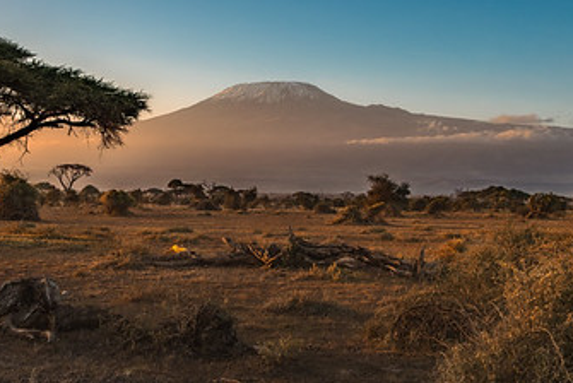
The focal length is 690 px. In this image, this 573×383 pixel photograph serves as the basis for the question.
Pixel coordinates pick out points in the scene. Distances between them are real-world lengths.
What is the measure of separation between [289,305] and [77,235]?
13.9 meters

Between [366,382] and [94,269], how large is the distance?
27.1 feet

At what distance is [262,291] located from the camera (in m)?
11.9

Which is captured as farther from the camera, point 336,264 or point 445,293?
point 336,264

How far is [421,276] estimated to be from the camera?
1327 centimetres

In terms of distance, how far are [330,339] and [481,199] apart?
51304 millimetres

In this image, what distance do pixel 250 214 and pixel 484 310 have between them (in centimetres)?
3335

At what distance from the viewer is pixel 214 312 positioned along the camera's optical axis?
7.67 m

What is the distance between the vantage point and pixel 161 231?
2318 centimetres

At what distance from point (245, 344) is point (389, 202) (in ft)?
127

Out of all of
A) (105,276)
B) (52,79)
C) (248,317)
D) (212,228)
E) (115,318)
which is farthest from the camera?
(212,228)

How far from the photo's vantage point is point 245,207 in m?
45.6

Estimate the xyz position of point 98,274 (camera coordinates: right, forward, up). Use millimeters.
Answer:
(-3677, 13197, -1614)

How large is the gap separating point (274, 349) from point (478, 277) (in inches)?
105

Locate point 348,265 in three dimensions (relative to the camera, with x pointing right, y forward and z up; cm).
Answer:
(122, 1442, -152)

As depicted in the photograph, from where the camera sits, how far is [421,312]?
8.40 metres

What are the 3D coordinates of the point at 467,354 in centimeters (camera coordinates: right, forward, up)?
(122, 491, -112)

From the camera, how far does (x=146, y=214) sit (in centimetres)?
3849

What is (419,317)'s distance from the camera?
836cm

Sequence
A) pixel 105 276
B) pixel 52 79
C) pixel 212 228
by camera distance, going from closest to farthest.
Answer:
pixel 105 276
pixel 52 79
pixel 212 228

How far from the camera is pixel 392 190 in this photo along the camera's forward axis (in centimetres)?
4750

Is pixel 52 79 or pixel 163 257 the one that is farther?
pixel 52 79

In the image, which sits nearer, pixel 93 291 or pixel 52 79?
pixel 93 291
